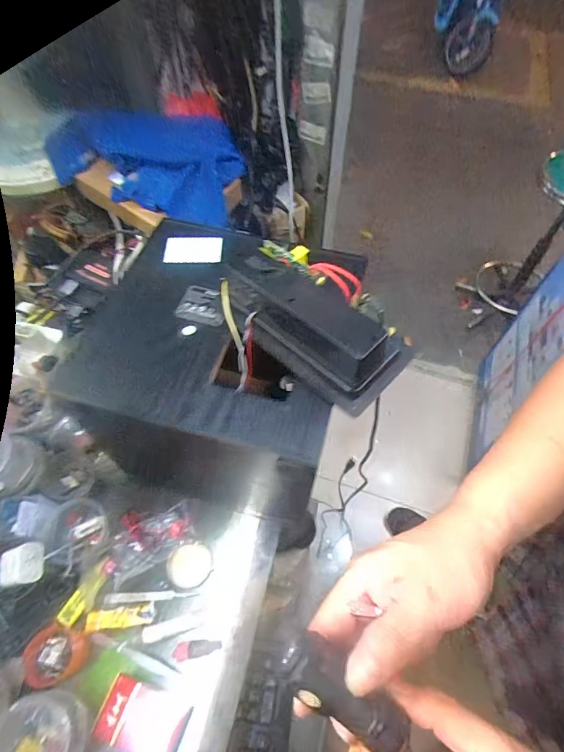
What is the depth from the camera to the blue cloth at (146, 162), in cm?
75.8
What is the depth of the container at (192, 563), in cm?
51.8
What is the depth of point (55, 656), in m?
0.448
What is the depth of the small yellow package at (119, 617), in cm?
48.5
